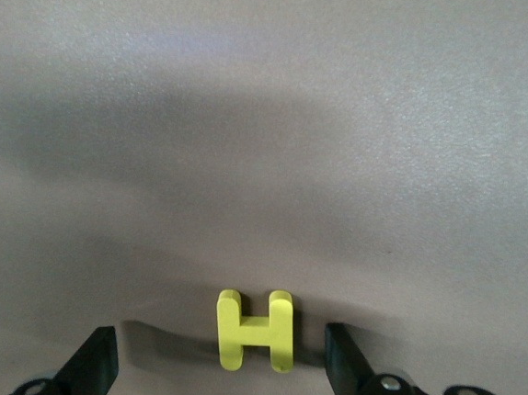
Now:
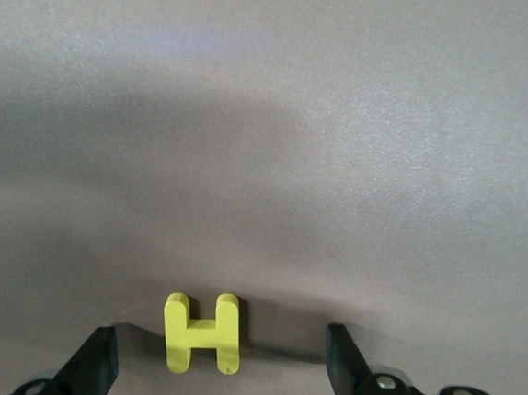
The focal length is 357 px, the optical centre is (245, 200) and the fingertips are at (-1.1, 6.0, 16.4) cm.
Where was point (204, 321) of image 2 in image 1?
[256, 319]
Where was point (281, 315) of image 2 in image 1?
[335, 313]
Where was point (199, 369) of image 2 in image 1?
[251, 367]
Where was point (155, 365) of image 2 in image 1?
[207, 361]
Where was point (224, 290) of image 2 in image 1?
[277, 287]
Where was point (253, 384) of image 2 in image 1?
[306, 383]
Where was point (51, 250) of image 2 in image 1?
[104, 247]
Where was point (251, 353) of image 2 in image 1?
[305, 351]
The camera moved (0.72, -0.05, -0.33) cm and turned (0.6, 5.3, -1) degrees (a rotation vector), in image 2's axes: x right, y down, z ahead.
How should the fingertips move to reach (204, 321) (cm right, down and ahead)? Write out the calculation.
Match in image 1: (256, 319)
Lens distortion: small
Corrected for the turn = (256, 319) rotated by (-0.6, -5.3, 1) degrees = (221, 323)
Shift in x = 221 - 204 = 17 px
Pixels from centre = 221 - 245 = -24 px
Depth = (focal length × move right - pixels from centre × move ahead) / shift = (357 × 0.72 - (-24) × (-0.33)) / 17 = (257.04 - 7.92) / 17 = 249.12 / 17 = 14.7 cm
Right of the camera = (x - centre x) × depth / focal length = (204 - 245) × 14.7 / 357 = -1.7 cm
Down from the camera = (y - centre y) × depth / focal length = (321 - 200) × 14.7 / 357 = 5.0 cm
Offset = (right, down, depth) - fingertips = (-1.7, 5.0, 14.7) - (-1.1, 6.0, 16.4) = (-0.6, -1.0, -1.7) cm
Would closing now pinch that exact spot? maybe
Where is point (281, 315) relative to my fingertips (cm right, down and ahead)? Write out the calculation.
Match in image 1: (335, 313)
Lens distortion: small
Corrected for the turn = (335, 313) rotated by (-0.6, -5.3, 1) degrees = (299, 316)
Shift in x = 299 - 281 = 18 px
Pixels from centre = 299 - 245 = 54 px
Depth = (focal length × move right - pixels from centre × move ahead) / shift = (357 × 0.72 - 54 × (-0.33)) / 18 = (257.04 - (-17.82)) / 18 = 274.86 / 18 = 15.3 cm
Right of the camera = (x - centre x) × depth / focal length = (281 - 245) × 15.3 / 357 = 1.5 cm
Down from the camera = (y - centre y) × depth / focal length = (315 - 200) × 15.3 / 357 = 4.9 cm
Offset = (right, down, depth) - fingertips = (1.5, 4.9, 15.3) - (-1.1, 6.0, 16.4) = (2.6, -1.1, -1.1) cm
Would closing now pinch that exact spot? maybe
